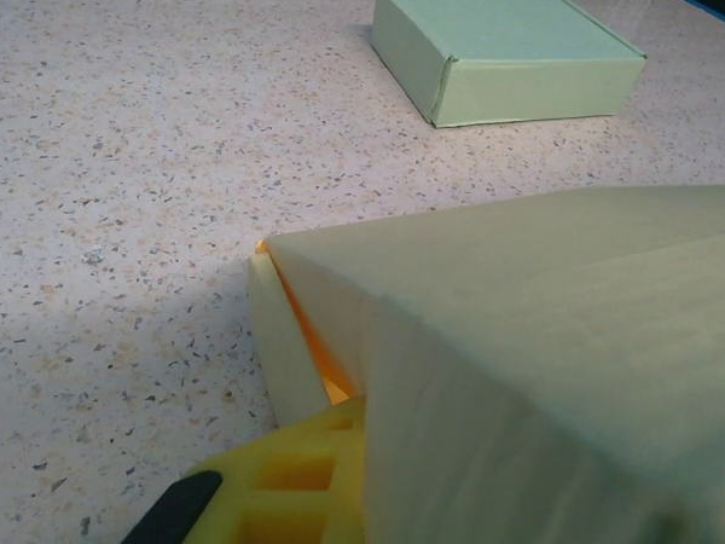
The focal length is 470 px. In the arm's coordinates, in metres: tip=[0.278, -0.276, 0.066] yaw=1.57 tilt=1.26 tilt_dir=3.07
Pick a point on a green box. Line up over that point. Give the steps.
Green box: pixel (511, 55)
Going straight down, the gripper lands at: (345, 510)
Gap right in the picture ≈ 0.075 m
Gap up in the picture ≈ 0.229 m
Picture right, in the arm's axes = (cos(yaw), sin(yaw)) = (cos(1.57), sin(1.57)) = (0.001, 1.000)
Picture up, in the arm's axes = (-sin(yaw), cos(yaw)) = (-1.000, 0.001)
Move = gap right · picture right + gap up · picture up = 0.075 · (0.001, 1.000) + 0.229 · (-1.000, 0.001) = (-0.229, 0.075) m
New position = tip + move = (0.278, -0.276) + (-0.229, 0.075) = (0.049, -0.201) m
Length of the move = √((-0.229)² + 0.075²) = 0.241 m
Lined up before the move (within 0.02 m)? 0.241 ≥ 0.02, so no
